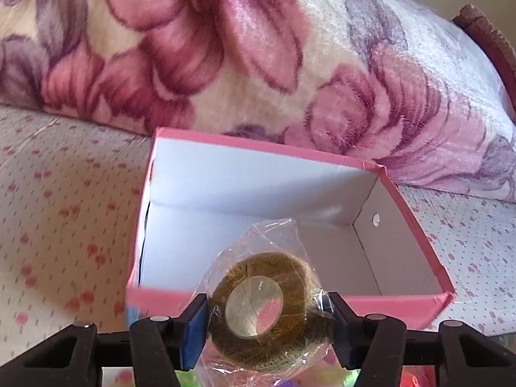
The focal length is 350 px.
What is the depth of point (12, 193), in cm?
35.3
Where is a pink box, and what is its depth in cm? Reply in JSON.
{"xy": [209, 186], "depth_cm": 40.2}
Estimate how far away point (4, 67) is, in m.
0.41
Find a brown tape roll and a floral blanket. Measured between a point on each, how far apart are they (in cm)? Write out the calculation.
Brown tape roll: at (300, 329), depth ≈ 12.8 cm
Floral blanket: at (133, 17), depth ≈ 42.0 cm
Gap across the image ≈ 38.7 cm
Depth gap = 42.0 - 12.8 = 29.2 cm
Straight-line distance = sqrt(gap across the image^2 + depth gap^2) = sqrt(38.7^2 + 29.2^2) = 48.5 cm
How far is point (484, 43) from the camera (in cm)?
65.1
